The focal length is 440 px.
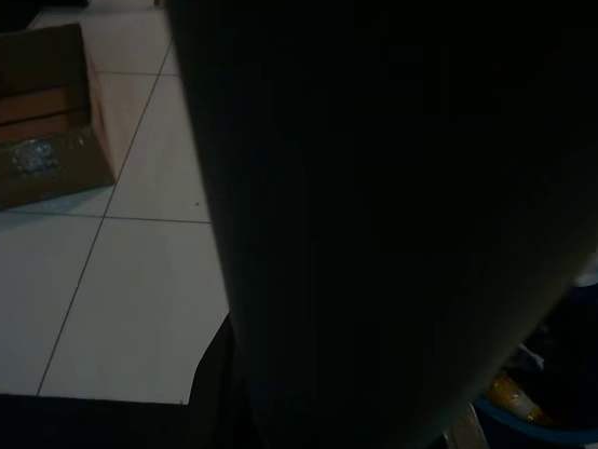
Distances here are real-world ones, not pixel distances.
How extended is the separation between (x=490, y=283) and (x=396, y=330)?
0.01 m

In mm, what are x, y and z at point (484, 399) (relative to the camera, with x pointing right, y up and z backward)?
(208, -197, -484)

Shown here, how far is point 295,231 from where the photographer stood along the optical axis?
41 millimetres

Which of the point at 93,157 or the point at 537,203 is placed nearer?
the point at 537,203

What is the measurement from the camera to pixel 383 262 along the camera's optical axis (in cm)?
4.0

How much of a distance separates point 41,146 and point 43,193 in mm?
145

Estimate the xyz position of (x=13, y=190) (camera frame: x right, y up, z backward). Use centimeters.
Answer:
(-64.4, 7.7, -95.3)

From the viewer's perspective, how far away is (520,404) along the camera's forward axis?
0.61m

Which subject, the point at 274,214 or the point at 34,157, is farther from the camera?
the point at 34,157

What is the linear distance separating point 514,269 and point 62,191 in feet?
3.71

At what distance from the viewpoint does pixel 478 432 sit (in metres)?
0.08

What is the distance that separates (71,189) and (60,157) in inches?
4.09

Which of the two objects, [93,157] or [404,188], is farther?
[93,157]

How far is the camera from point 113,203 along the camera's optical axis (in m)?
1.02

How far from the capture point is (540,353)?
66.8 cm

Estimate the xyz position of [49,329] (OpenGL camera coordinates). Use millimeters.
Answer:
(-489, -206, -824)

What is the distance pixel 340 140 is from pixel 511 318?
0.03 meters

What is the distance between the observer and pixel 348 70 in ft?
0.13

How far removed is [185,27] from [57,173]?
107.2 centimetres

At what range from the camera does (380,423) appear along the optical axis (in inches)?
2.08

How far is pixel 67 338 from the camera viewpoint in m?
0.82
